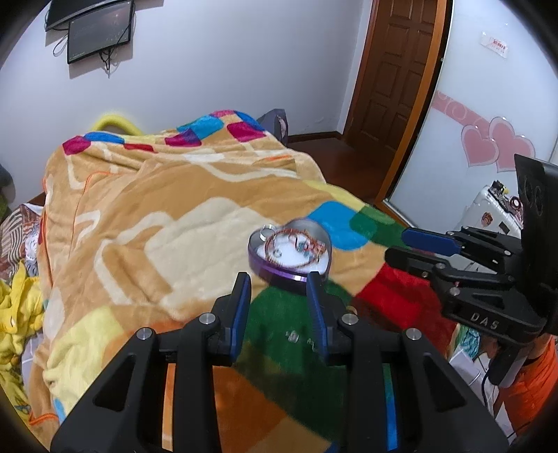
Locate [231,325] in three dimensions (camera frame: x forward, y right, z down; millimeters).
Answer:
(78, -19, 41)

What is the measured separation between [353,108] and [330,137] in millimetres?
416

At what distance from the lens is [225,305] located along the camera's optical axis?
3.71 inches

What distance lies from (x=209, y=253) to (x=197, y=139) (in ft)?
1.735

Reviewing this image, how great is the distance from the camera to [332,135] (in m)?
2.095

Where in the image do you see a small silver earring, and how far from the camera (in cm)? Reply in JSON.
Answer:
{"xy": [293, 335], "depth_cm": 19.3}

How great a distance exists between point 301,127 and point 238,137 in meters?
1.351

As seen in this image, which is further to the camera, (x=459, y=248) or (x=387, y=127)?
(x=387, y=127)

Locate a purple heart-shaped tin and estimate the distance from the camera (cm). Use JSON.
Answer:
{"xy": [289, 251], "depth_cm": 25.8}

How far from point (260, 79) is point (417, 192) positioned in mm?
1287

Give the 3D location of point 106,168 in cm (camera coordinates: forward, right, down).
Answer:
(40.3, -44.2, -14.4)

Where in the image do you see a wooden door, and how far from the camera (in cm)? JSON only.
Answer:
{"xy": [400, 80], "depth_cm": 126.4}

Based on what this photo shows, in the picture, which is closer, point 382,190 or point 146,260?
point 146,260

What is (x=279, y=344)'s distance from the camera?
184 millimetres

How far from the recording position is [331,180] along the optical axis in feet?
5.059

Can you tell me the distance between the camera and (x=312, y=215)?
335mm

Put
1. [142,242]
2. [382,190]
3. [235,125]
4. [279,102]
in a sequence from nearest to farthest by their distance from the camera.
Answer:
1. [142,242]
2. [235,125]
3. [382,190]
4. [279,102]

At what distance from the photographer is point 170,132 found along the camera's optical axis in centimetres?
66.0

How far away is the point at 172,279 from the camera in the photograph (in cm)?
22.7

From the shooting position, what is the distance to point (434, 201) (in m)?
0.961
